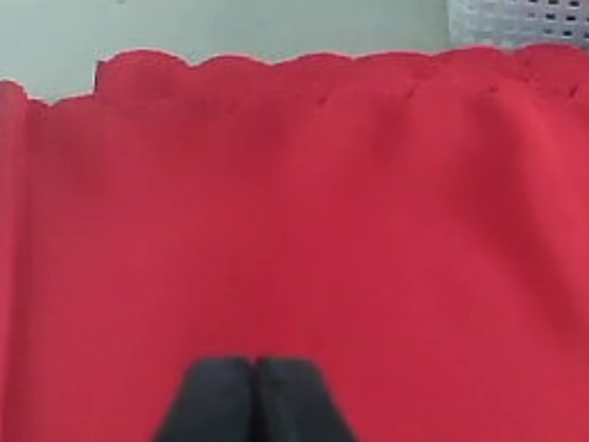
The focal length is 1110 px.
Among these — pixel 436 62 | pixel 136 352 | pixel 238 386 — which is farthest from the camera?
pixel 436 62

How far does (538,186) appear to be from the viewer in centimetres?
41.7

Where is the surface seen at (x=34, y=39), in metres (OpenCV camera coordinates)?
(-0.122, -0.085, 0.512)

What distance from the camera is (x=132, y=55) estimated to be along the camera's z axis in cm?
46.4

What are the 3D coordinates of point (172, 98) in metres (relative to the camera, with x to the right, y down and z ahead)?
(-0.050, -0.050, 0.449)

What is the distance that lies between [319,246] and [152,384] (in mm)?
84

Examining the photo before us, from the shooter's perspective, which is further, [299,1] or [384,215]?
[299,1]

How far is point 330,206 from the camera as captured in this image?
407mm

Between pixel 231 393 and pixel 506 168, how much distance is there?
33.4 centimetres

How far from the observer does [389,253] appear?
390 mm

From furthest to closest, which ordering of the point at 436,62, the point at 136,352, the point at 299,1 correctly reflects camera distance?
the point at 299,1, the point at 436,62, the point at 136,352

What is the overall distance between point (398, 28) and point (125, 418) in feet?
0.895

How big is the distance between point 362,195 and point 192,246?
0.226 feet

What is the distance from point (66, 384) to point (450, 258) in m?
0.139

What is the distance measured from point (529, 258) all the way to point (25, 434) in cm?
17.9

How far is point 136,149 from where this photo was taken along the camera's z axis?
420 mm

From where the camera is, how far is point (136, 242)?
38.4 cm

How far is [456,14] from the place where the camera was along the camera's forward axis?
50.6cm

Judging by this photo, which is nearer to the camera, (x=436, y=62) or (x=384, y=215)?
(x=384, y=215)

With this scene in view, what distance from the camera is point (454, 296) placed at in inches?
14.75

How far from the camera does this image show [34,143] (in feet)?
1.375

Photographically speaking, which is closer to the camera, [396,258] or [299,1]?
[396,258]

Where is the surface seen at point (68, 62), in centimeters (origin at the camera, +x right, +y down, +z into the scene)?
(-10.3, -7.2, 49.8)
